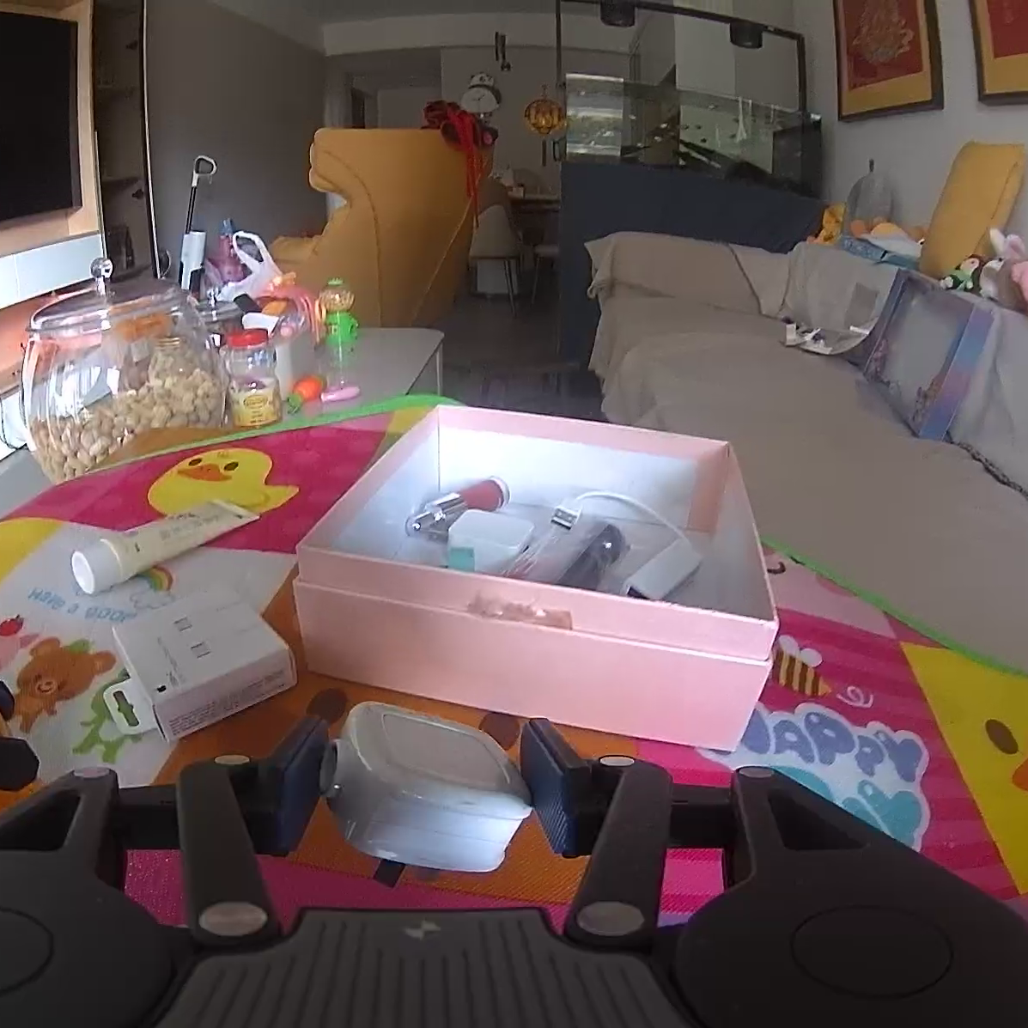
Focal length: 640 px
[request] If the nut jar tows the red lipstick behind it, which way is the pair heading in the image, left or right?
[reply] left
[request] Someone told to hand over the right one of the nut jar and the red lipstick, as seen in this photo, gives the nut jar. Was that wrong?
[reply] yes
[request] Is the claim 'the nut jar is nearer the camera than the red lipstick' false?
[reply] yes
